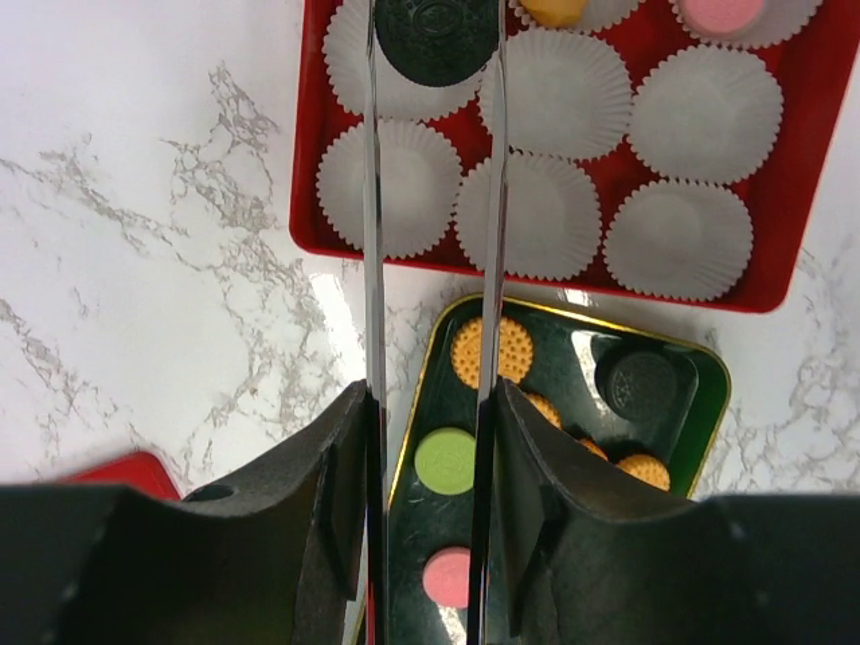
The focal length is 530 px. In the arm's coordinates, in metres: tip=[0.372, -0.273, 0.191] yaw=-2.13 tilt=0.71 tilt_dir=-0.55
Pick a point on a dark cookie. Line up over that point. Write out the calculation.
Dark cookie: at (437, 46)
Spot straight below the gripper: (436, 305)
Gap right in the picture ≈ 0.001 m
Gap up in the picture ≈ 0.093 m
Picture right, in the arm's axes = (cos(yaw), sin(yaw)) = (cos(-2.13), sin(-2.13)) = (-0.531, -0.848)
Picture up, in the arm's axes = (-sin(yaw), cos(yaw)) = (0.848, -0.531)
Move = gap right × picture right + gap up × picture up = 0.001 × (-0.531, -0.848) + 0.093 × (0.848, -0.531) = (0.078, -0.050) m
Target = tip + move = (0.372, -0.273) + (0.078, -0.050) = (0.450, -0.323) m
Distance to move = √(0.078² + (-0.050)²) = 0.093 m
Lined up to begin with (within 0.02 m)? 0.093 ≥ 0.02, so no
